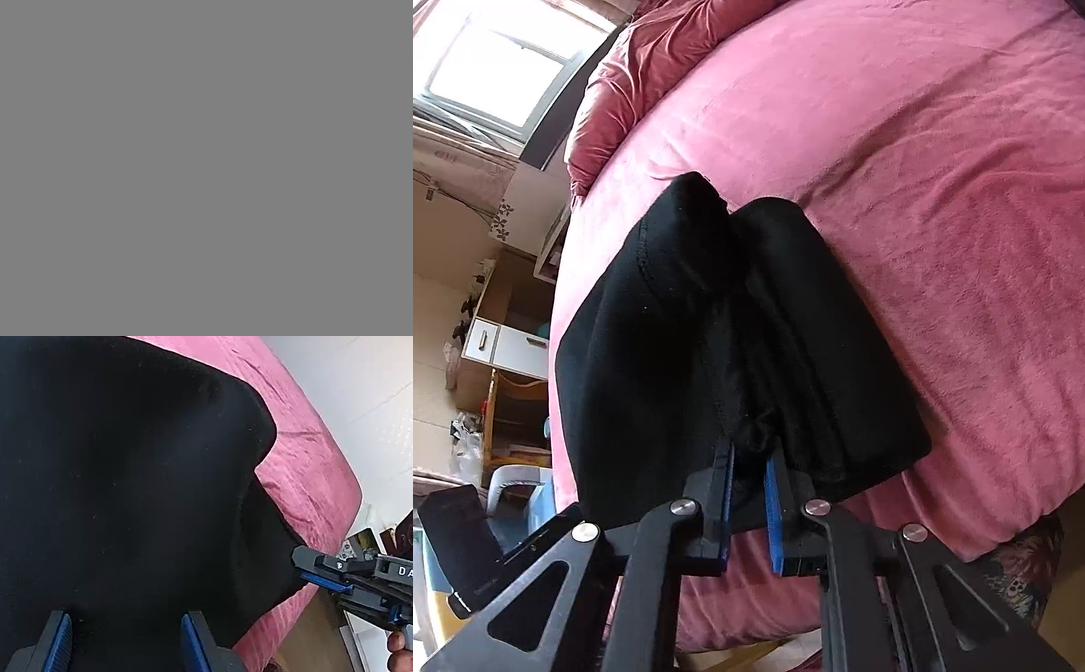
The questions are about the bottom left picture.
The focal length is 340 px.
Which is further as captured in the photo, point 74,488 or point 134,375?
point 134,375

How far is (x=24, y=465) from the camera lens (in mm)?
127

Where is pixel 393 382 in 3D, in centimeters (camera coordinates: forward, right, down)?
(182.3, 121.0, -74.9)

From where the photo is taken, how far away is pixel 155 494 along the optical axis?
16.2 centimetres

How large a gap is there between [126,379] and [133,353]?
0.02 metres

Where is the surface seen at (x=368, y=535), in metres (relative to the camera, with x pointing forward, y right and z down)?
(1.790, 0.931, 0.162)

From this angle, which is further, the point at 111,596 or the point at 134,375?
the point at 134,375

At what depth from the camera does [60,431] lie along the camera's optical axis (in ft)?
0.46

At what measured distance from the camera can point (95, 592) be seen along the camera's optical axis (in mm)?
131

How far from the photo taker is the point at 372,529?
1.81 m

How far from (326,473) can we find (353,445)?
1.23 metres

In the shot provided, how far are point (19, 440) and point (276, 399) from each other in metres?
0.84

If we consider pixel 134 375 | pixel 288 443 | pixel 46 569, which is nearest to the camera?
pixel 46 569

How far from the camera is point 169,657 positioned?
15.0cm

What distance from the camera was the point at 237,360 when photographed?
783 mm

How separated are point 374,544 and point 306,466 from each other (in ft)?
4.06

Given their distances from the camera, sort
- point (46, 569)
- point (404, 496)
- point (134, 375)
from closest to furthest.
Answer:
point (46, 569)
point (134, 375)
point (404, 496)

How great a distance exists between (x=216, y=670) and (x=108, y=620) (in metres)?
0.07

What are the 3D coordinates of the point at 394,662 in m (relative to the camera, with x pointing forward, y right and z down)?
(0.258, 0.182, 0.137)

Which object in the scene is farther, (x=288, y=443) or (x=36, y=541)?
(x=288, y=443)

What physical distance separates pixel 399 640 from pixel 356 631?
1891 millimetres

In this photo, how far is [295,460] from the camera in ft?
2.44

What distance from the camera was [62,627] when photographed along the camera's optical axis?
0.307 ft
